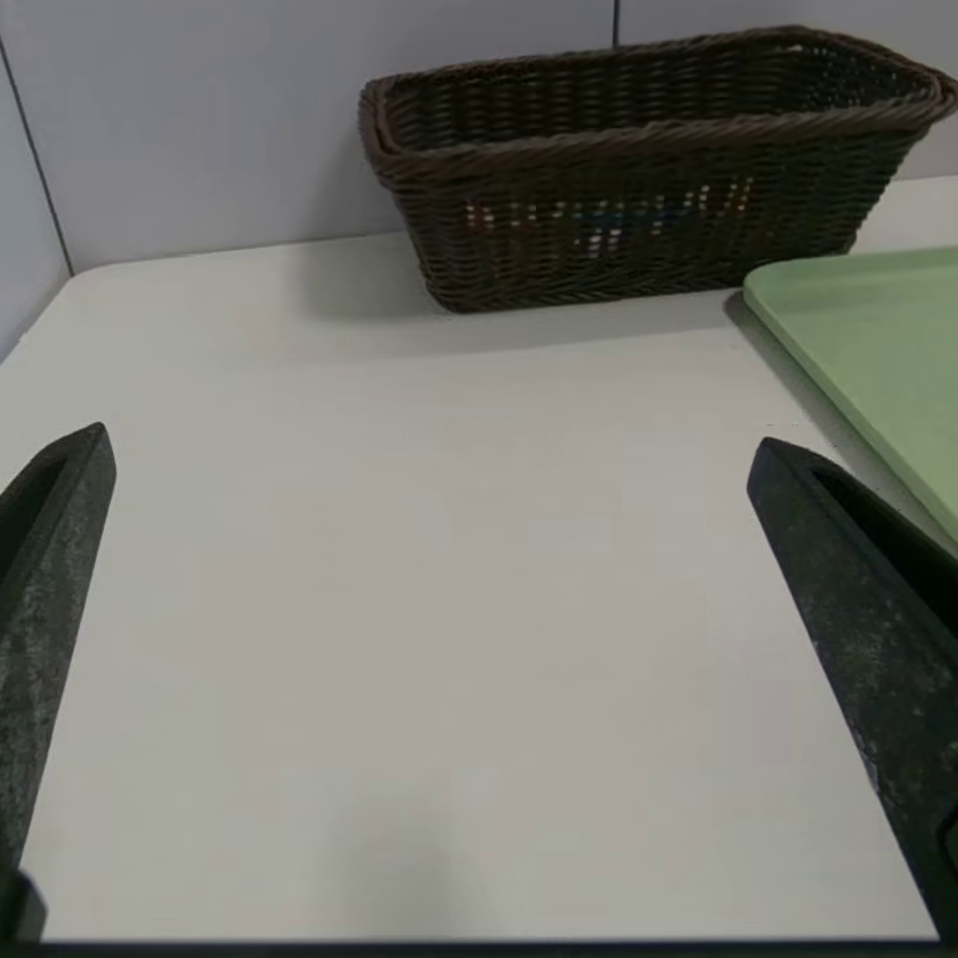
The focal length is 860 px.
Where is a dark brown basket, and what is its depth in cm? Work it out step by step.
Location: (611, 174)
Endpoints: (395, 199), (921, 137)
Size in pixels = √((921 − 395)² + (199 − 137)²) = 530 px
Actual size ≈ 25.5 cm
Distance from the camera = focal length × actual size / size in pixels = 860 × 25.5 / 530 = 41.4 cm
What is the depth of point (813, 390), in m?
0.383
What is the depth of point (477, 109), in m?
0.566
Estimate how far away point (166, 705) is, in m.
0.276
